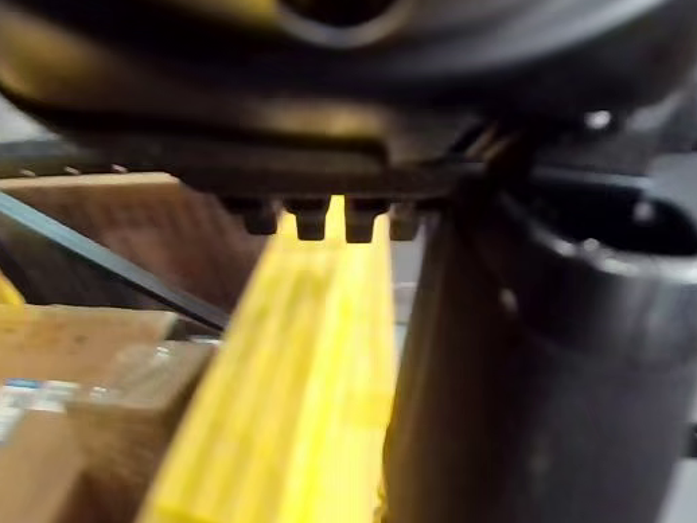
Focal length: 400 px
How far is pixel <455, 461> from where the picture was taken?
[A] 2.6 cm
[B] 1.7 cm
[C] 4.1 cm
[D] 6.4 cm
D
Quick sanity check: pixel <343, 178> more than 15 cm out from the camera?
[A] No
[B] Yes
A
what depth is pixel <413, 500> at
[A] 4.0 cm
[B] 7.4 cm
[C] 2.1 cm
B
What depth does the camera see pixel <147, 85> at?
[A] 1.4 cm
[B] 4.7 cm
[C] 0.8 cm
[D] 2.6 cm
B
